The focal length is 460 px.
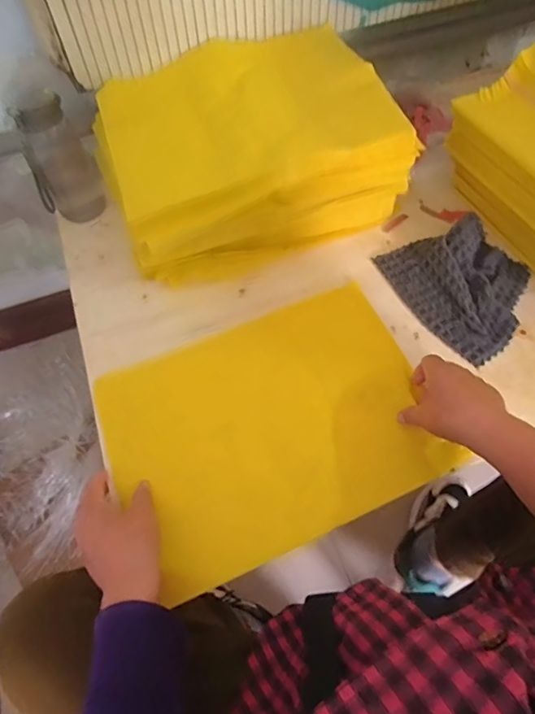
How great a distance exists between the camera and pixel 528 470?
36.8cm

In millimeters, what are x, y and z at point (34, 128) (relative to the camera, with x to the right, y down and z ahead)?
(-297, -292, 592)

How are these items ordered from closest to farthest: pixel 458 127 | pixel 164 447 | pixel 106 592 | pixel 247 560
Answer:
pixel 106 592 < pixel 247 560 < pixel 164 447 < pixel 458 127

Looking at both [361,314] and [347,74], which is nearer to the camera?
[361,314]

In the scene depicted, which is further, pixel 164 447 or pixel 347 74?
pixel 347 74

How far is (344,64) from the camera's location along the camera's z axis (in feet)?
2.064

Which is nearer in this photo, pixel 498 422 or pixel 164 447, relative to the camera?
pixel 498 422

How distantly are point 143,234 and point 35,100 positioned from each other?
235 mm

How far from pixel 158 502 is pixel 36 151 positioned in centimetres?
48.0

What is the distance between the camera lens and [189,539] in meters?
0.455

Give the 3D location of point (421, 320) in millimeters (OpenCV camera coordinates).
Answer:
(192, -45, 578)

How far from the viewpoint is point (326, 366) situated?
52.8cm

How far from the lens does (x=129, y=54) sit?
0.639 m

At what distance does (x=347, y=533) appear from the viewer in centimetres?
87.3

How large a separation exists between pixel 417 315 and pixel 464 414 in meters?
0.195

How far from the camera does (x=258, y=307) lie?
0.629m

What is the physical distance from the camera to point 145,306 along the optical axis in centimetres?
61.7

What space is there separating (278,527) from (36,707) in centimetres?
26.1

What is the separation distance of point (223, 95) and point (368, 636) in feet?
2.070

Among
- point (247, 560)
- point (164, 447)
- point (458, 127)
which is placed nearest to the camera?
point (247, 560)

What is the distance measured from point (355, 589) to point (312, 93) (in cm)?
58.8

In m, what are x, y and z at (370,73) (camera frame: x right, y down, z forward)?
(0.135, -0.372, 0.608)

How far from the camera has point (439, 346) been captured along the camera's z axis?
21.94 inches
